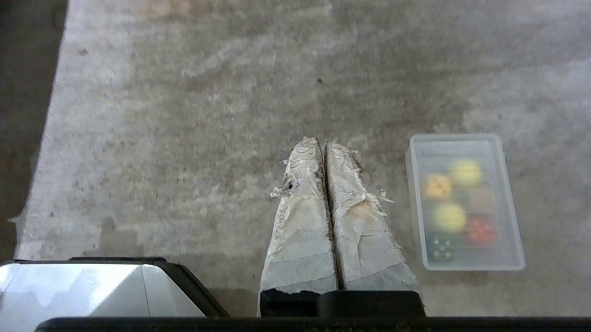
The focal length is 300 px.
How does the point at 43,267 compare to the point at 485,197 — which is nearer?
the point at 43,267

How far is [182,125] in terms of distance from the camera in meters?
0.751

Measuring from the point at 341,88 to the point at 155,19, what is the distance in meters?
0.577

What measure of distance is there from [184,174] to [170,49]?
1.209 feet

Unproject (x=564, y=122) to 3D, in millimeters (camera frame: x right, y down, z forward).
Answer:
(636, -108, 700)

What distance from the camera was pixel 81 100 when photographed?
31.22 inches

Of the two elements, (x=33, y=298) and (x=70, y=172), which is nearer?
(x=33, y=298)

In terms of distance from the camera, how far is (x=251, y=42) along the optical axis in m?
0.811

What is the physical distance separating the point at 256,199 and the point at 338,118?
0.911 ft

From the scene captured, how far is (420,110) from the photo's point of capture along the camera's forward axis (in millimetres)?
723

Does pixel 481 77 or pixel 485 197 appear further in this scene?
pixel 481 77

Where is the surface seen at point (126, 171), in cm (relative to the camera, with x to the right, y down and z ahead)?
(-41.4, 0.8, 72.6)

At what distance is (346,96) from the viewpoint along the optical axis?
0.745 metres

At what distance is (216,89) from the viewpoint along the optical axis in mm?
775

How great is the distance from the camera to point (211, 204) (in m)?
0.689

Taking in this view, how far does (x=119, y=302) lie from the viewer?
399mm

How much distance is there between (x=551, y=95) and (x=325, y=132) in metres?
0.560
